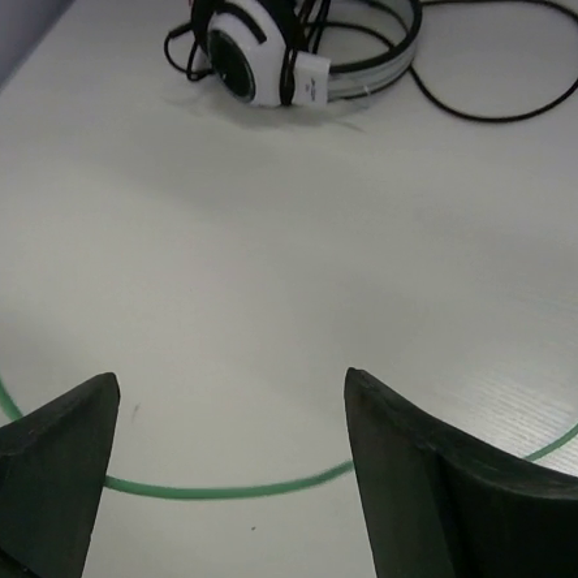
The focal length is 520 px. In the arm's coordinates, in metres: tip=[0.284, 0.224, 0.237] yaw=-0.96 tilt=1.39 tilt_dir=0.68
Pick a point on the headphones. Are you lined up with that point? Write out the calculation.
Headphones: at (255, 44)
Spot straight below the gripper: (346, 498)
Error right in the image ≈ -0.025 m
Error up in the image ≈ 0.334 m
Image right, in the arm's axes = (cos(yaw), sin(yaw)) = (cos(-0.96), sin(-0.96)) = (0.574, -0.819)
Image up, in the arm's axes = (-sin(yaw), cos(yaw)) = (0.819, 0.574)
Move = error right × image right + error up × image up = -0.025 × (0.574, -0.819) + 0.334 × (0.819, 0.574) = (0.259, 0.212) m
Goal = tip + move = (0.284, 0.224) + (0.259, 0.212) = (0.543, 0.436) m
Distance to move = √(0.259² + 0.212²) = 0.335 m
Lined up (within 0.02 m)? 0.335 ≥ 0.02, so no
